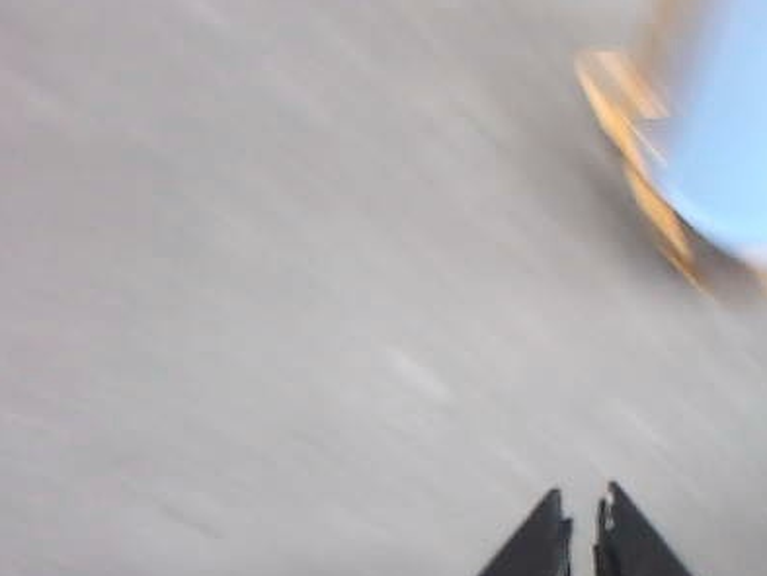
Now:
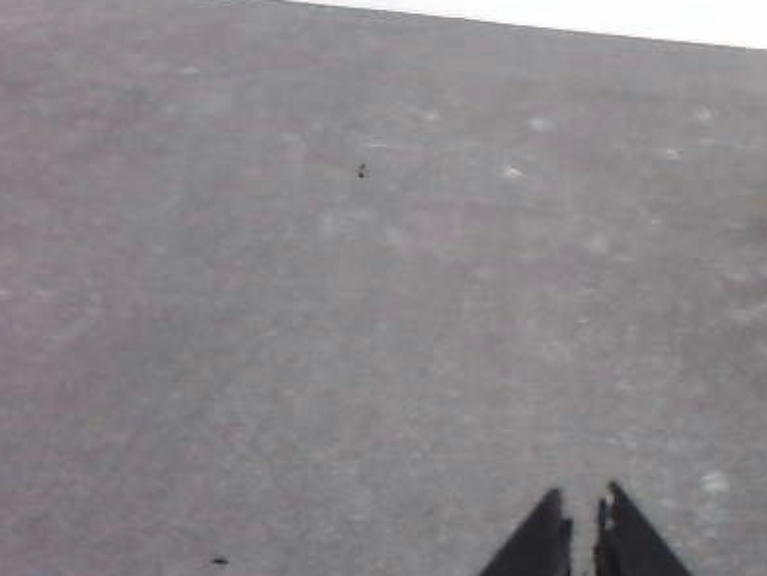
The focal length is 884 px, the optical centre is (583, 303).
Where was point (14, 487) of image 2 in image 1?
out of view
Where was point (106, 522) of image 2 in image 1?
out of view
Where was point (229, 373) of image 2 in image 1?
out of view
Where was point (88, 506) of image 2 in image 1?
out of view
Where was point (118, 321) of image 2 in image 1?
out of view
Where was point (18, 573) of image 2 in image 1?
out of view
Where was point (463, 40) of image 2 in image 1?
out of view
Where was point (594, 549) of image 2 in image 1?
on the gripper
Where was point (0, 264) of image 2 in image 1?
out of view
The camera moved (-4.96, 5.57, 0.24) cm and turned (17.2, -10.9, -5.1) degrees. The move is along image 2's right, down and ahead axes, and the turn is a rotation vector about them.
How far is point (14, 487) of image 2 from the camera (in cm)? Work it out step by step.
Match in image 1: out of view, so can't triangulate
Depth ≈ 25.9 cm
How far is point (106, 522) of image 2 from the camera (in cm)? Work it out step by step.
Match in image 1: out of view, so can't triangulate
Depth ≈ 25.3 cm
